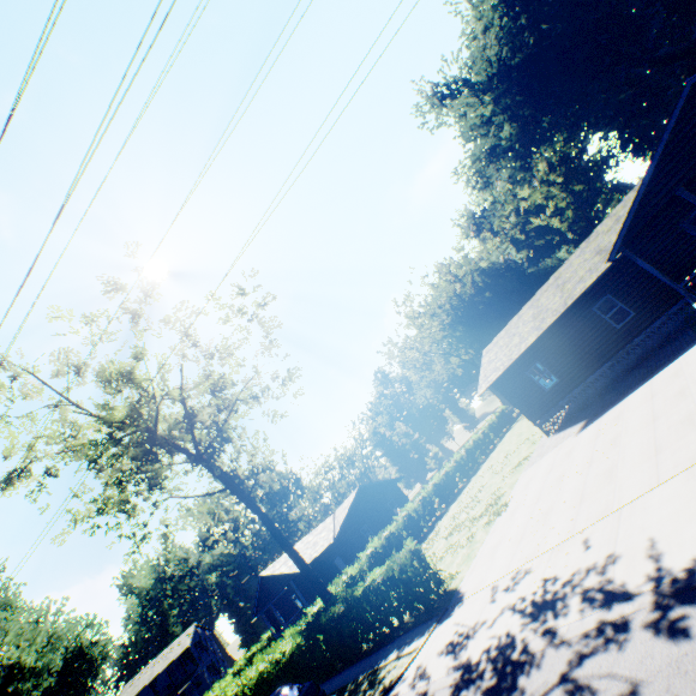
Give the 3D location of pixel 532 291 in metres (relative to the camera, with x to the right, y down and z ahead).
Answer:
(22.24, -6.84, 45.83)

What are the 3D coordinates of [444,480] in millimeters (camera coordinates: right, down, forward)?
(9142, 12531, 35933)

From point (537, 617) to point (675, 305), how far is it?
17.3 metres

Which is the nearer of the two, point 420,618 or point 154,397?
point 420,618

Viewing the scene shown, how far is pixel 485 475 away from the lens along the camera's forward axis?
30.0 metres

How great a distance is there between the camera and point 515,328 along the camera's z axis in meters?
25.3

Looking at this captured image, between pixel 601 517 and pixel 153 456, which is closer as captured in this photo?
pixel 601 517

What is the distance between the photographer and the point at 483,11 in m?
36.4

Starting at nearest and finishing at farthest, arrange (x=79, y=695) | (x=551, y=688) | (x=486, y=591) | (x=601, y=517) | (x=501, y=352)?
(x=551, y=688) → (x=601, y=517) → (x=486, y=591) → (x=501, y=352) → (x=79, y=695)

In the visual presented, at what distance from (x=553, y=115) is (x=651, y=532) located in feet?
146

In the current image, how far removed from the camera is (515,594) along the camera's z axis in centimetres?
933

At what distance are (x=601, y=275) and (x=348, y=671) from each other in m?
20.8

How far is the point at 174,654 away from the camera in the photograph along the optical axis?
5201cm

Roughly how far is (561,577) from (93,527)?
2364 cm

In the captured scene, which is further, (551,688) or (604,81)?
(604,81)

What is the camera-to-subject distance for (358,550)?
114ft

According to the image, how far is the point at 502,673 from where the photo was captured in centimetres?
720

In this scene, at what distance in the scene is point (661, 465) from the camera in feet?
29.4

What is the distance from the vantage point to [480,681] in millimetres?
7567

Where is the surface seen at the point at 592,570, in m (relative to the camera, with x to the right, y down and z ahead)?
(4.87, 4.44, 7.52)

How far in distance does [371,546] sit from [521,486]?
44.6ft

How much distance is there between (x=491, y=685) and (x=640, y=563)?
11.8 ft

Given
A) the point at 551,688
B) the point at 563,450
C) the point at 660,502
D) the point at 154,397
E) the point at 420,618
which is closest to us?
the point at 551,688
